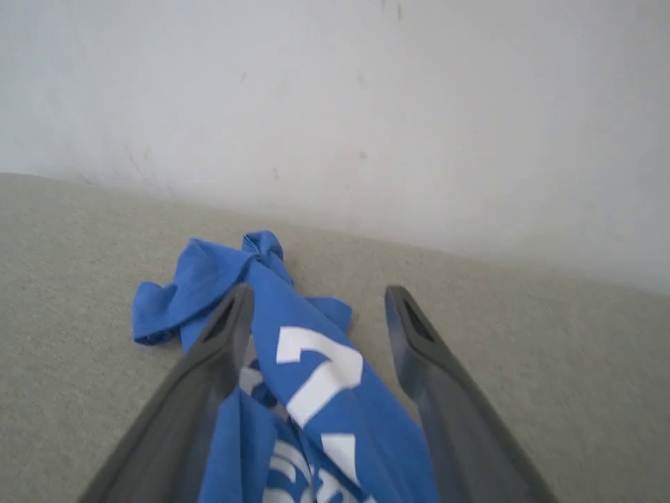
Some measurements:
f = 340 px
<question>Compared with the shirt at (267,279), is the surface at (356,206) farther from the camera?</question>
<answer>Yes.</answer>
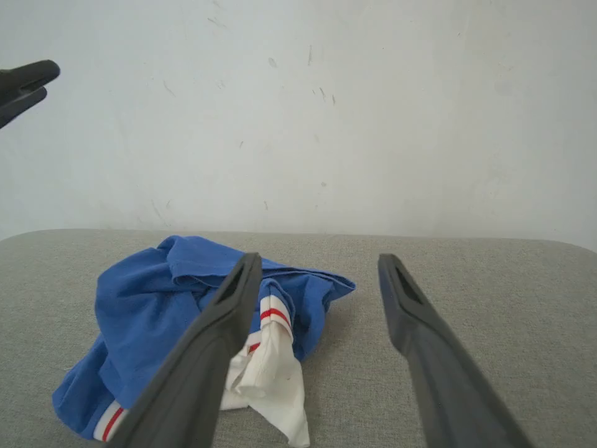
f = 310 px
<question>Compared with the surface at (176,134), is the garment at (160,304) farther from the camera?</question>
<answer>No.</answer>
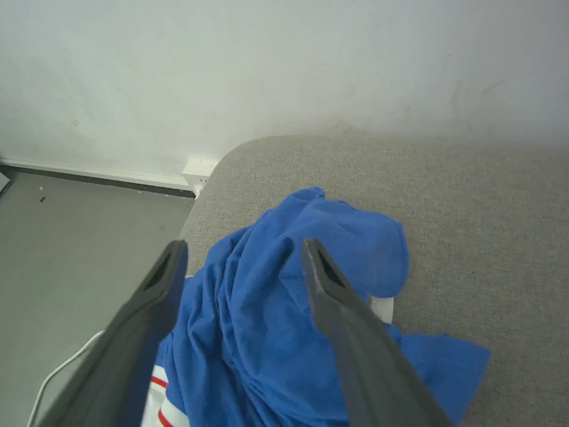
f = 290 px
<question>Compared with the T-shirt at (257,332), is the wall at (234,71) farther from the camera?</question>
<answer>Yes.</answer>
